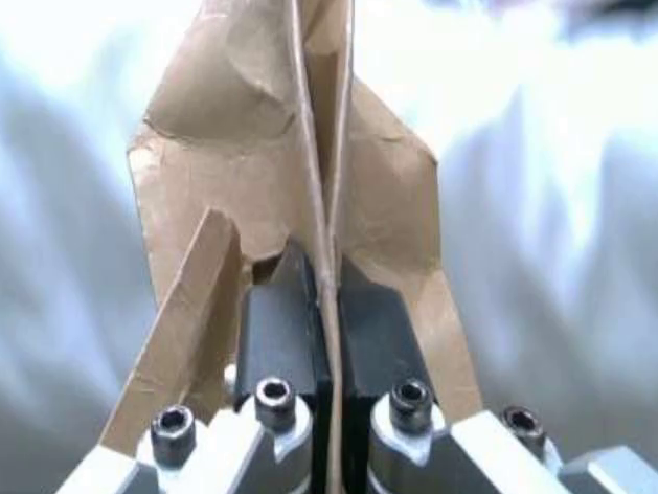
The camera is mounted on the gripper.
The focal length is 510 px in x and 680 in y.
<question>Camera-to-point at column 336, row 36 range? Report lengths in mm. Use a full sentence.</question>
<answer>Measured from the camera, the point at column 336, row 36 is 137 mm away.</answer>
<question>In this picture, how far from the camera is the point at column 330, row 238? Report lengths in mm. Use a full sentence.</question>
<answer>The point at column 330, row 238 sits 118 mm from the camera.</answer>
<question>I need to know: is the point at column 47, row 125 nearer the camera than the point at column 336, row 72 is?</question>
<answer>No</answer>
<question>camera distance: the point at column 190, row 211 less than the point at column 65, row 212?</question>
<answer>Yes</answer>
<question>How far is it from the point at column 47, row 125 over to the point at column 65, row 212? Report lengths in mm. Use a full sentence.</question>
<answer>The point at column 65, row 212 lies at a distance from the point at column 47, row 125 of about 38 mm.</answer>
